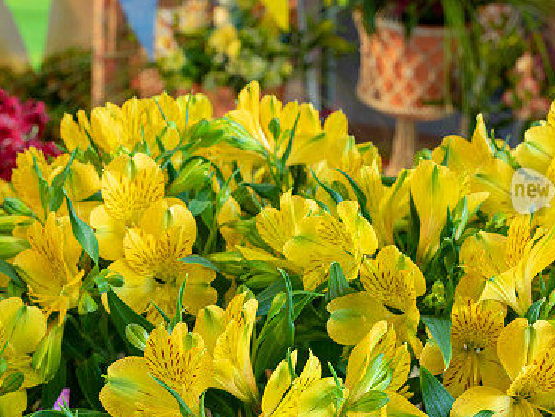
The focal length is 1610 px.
What distance is the woven wicker basket from the camera at? Give it in m.
=> About 3.14 metres
Which is farther away in this picture, point (66, 312) or point (485, 0)?
=> Point (485, 0)
How far away from the viewer does point (122, 303) sit? Give it in m.
=> About 1.49 metres
Point (477, 321) — depth? Give it in m.
=> About 1.48 metres
Let me check the distance from point (66, 312) to point (485, 0). Give it in m.
=> About 1.79 metres
